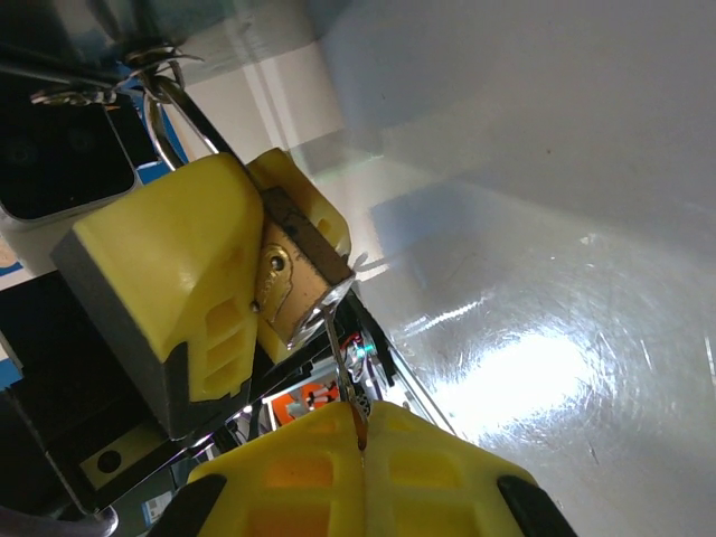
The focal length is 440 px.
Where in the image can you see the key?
(339, 359)

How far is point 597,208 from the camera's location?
76 millimetres

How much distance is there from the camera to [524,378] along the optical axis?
137 millimetres

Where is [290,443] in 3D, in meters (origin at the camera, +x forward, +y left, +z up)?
(0.073, 0.011, -0.029)

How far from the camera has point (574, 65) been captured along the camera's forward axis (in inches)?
2.68

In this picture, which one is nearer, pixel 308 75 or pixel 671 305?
pixel 671 305

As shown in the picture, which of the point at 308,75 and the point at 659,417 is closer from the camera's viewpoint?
the point at 659,417

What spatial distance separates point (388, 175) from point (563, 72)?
113mm

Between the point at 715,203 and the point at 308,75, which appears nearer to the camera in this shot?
the point at 715,203

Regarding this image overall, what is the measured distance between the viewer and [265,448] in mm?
72

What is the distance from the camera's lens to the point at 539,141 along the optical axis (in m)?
0.084

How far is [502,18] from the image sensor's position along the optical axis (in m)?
0.079

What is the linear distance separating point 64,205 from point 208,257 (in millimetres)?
93

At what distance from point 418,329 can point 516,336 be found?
0.118m

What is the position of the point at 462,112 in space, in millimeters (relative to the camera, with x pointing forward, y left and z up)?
(106, -26, 38)

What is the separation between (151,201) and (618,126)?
0.270ft

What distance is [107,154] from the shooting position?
155 millimetres

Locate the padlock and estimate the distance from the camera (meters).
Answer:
[289, 280], 0.091 meters

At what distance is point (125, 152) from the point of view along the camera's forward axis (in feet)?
0.524
